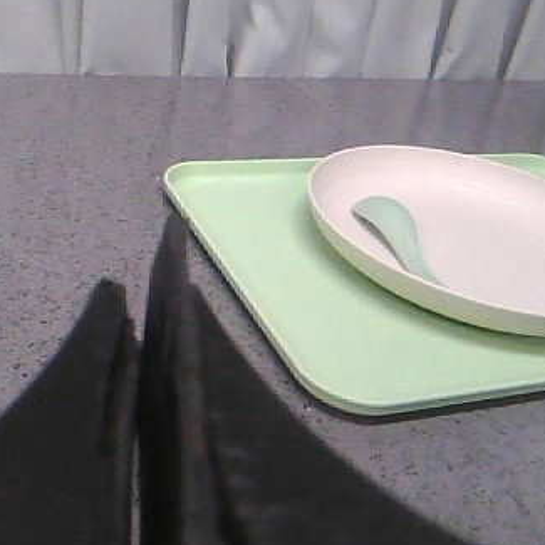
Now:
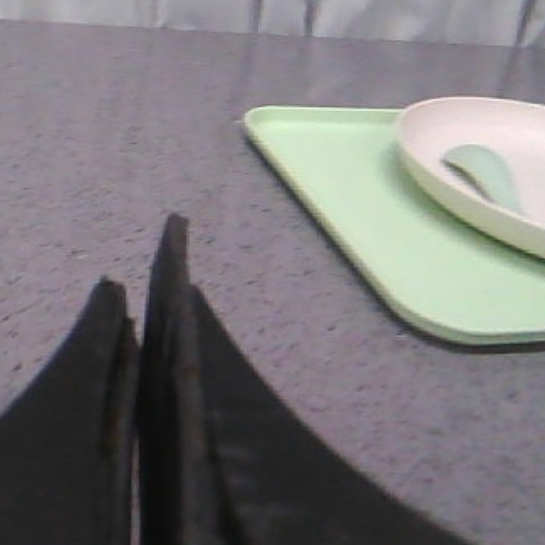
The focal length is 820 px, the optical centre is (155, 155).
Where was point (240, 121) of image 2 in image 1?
[160, 177]
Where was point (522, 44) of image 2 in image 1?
[434, 77]
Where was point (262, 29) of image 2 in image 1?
[185, 72]
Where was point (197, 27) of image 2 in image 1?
[120, 72]
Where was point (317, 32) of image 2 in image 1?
[239, 73]
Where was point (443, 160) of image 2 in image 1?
[352, 212]
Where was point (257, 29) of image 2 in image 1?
[180, 72]
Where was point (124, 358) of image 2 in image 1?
on the gripper
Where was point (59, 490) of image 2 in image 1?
on the gripper
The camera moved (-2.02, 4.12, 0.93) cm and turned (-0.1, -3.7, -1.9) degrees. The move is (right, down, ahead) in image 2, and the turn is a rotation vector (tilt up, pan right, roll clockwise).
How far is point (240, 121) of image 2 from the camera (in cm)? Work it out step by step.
In image 1: (160, 177)
Lens distortion: small
Without the rotation = (160, 177) rotated by (0.1, 3.7, 1.9) degrees = (212, 177)
Parallax in y = 177 - 121 = 56 px
Pixels from centre = 177 - 155 = 22 px
Depth = (focal length · move down - pixels from centre · move ahead) / parallax = (820 · 4.12 - 22 · 0.93) / 56 = (3378.4 - 20.46) / 56 = 3357.94 / 56 = 60.0 cm
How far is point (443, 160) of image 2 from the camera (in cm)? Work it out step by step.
In image 1: (352, 212)
Lens distortion: small
Without the rotation = (352, 212) rotated by (0.1, 3.7, 1.9) degrees = (407, 219)
Parallax in y = 219 - 160 = 59 px
Pixels from centre = 219 - 155 = 64 px
Depth = (focal length · move down - pixels from centre · move ahead) / parallax = (820 · 4.12 - 64 · 0.93) / 59 = (3378.4 - 59.52) / 59 = 3318.88 / 59 = 56.3 cm
